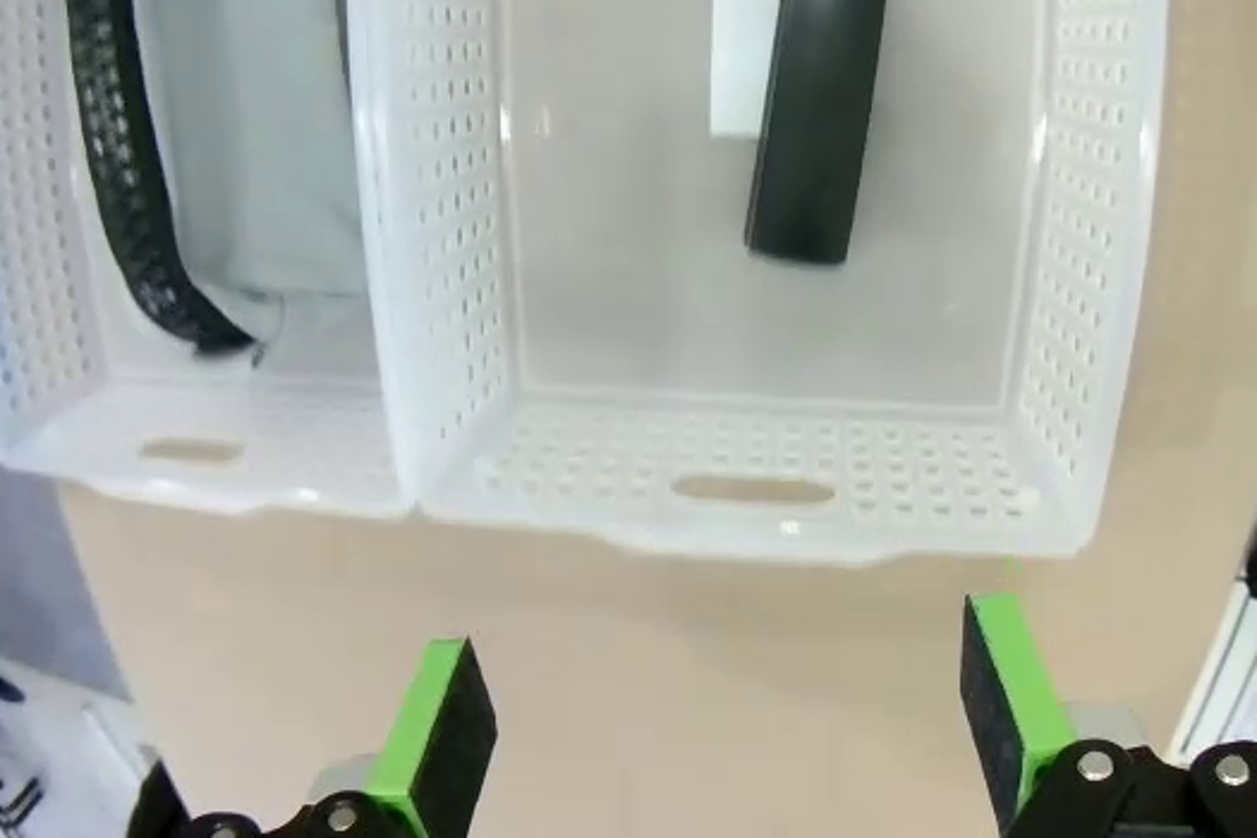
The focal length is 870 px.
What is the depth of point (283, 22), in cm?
27.3
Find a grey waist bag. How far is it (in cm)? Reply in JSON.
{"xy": [247, 49], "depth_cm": 26.0}
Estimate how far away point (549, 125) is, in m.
0.291
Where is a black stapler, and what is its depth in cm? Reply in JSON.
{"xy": [820, 77], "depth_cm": 22.6}
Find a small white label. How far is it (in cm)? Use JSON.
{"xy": [741, 58], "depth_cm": 27.3}
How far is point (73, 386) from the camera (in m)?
0.337
